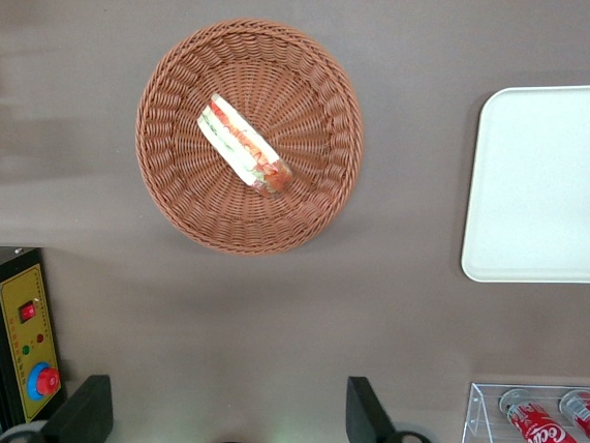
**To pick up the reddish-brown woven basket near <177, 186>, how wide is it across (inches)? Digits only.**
11

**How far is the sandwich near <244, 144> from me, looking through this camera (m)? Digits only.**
0.47

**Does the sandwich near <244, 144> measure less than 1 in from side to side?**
nope

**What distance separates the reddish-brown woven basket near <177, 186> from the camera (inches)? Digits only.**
22

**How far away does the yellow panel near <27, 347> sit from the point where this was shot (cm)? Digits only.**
59

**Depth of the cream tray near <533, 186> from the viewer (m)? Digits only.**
0.55

